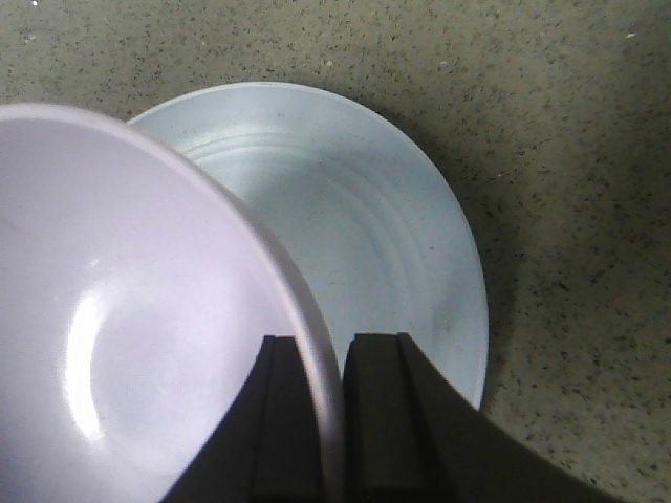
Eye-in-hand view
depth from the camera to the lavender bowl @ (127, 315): 15.8 centimeters.
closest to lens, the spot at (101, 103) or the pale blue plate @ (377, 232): The pale blue plate @ (377, 232).
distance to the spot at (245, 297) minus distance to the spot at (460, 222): -6.1 centimeters.
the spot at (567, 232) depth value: 21.5 centimeters.
